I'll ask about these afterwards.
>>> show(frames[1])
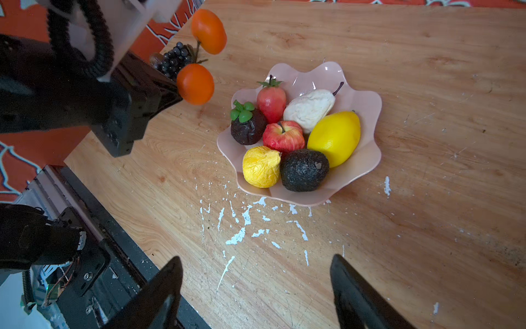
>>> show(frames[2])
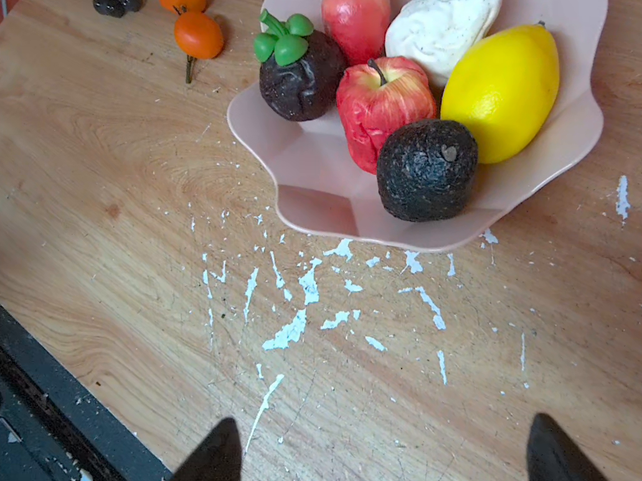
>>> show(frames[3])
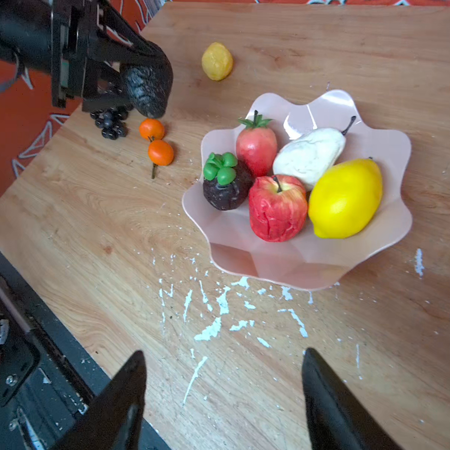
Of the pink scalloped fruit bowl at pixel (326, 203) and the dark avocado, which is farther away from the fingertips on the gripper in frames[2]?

The pink scalloped fruit bowl.

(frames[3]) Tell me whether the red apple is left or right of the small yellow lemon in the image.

Left.

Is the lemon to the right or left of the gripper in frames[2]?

Right.

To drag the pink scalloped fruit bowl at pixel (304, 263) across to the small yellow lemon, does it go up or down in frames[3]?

Up.

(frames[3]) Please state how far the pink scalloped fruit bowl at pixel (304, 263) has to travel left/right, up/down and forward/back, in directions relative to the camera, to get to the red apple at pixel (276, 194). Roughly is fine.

Left 3cm; up 7cm; back 0cm.

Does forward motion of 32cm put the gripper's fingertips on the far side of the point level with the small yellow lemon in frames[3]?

Yep.

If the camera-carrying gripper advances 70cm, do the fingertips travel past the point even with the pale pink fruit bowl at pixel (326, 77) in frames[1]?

Yep.

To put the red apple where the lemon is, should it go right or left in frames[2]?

Right.

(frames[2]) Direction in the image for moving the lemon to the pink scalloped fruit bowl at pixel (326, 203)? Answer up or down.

Down.

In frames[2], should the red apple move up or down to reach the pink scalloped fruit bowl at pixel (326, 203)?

Down.

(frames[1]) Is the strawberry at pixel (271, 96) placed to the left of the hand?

Nope.

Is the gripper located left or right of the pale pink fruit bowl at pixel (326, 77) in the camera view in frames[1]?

Left.

